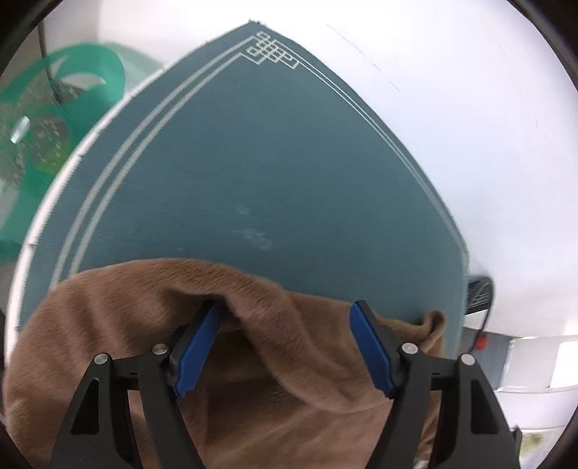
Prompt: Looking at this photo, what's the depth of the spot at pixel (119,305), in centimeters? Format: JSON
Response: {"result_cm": 8.3}

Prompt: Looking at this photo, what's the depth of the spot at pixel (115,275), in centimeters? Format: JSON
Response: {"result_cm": 8.5}

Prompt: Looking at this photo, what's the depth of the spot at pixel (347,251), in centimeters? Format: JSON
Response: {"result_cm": 24.9}

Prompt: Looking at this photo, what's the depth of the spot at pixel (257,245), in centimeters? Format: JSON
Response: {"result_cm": 18.7}

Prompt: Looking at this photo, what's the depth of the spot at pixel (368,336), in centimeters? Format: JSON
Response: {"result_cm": 9.0}

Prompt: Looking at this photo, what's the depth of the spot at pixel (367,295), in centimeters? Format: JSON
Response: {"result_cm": 25.9}

